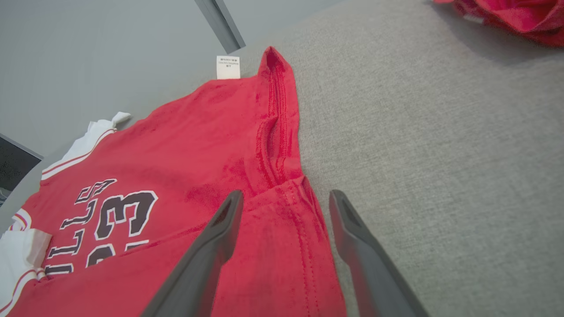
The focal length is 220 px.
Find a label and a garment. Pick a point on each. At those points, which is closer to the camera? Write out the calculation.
Label: at (228, 62), depth ≈ 23.7 cm
Garment: at (124, 204), depth ≈ 20.2 cm
Depths: 20.2 < 23.7
Closer: garment
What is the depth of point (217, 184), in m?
0.17
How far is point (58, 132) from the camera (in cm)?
83.6
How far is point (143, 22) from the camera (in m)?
0.58
